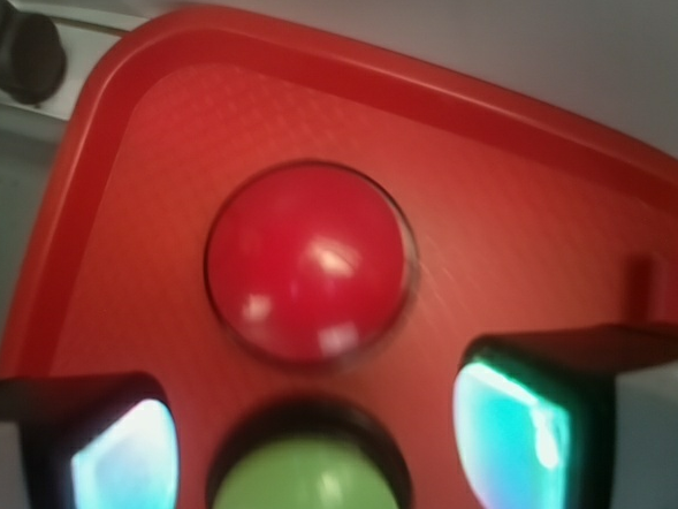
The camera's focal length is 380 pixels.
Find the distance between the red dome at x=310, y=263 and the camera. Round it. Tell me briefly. 5 inches or so.
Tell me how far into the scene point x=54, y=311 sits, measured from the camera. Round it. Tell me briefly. About 6 inches.
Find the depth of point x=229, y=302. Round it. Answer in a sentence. Its depth is about 5 inches.
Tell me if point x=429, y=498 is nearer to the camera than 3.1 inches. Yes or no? No.
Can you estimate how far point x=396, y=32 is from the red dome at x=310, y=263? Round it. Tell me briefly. Estimated: 4 inches.
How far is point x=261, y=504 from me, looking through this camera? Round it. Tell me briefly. 5 inches from the camera.
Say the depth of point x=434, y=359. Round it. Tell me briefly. Close to 7 inches.
